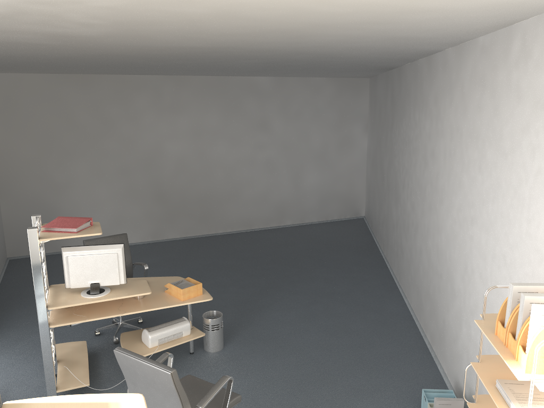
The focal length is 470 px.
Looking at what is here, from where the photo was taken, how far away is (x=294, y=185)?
9.64 m

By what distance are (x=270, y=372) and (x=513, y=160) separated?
9.40 ft

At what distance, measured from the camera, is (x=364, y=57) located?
515 cm

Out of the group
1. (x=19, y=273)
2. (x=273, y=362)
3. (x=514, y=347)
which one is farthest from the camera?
(x=19, y=273)

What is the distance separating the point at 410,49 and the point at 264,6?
8.03ft

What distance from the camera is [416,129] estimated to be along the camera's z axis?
561cm

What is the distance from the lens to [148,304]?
4.27 metres

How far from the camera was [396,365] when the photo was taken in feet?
15.0

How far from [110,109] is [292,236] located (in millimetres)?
3976

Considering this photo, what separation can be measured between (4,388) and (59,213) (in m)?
4.19

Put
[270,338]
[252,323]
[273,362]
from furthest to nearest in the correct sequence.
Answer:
[252,323] → [270,338] → [273,362]

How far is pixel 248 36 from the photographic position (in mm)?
3452

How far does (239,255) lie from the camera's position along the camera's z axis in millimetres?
7934

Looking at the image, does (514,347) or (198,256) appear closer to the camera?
(514,347)

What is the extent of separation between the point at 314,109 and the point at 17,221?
5761 millimetres

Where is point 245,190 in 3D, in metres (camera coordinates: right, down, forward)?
(-0.52, -0.26, 9.24)

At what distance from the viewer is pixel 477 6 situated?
7.91 ft

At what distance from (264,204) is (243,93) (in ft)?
7.25

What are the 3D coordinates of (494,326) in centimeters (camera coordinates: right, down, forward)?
(114, 63, 243)

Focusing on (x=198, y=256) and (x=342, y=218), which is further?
(x=342, y=218)

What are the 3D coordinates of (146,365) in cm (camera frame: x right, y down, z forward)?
(-73, 94, 274)

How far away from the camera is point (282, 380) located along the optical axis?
435cm

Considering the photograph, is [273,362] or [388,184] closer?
[273,362]
